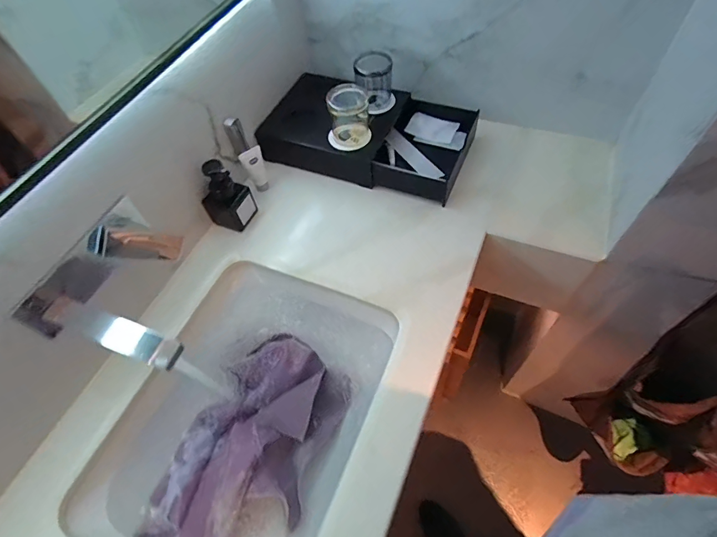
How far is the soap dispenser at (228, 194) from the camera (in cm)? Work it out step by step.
Edge pixels: (202, 165), (255, 215)
Physical size ≈ 13.6 cm
Size in the image = √((255 - 202)² + (215 - 165)²) = 73 px
Focal length ≈ 400 px
Depth = focal length × physical size / size in the image = 400 × 13.6 / 73 = 74.5 cm
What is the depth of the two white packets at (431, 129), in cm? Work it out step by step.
Edge pixels: (407, 124), (465, 140)
Physical size ≈ 12.9 cm
Size in the image = √((465 - 407)² + (140 - 124)²) = 60 px
Depth = focal length × physical size / size in the image = 400 × 12.9 / 60 = 86.0 cm
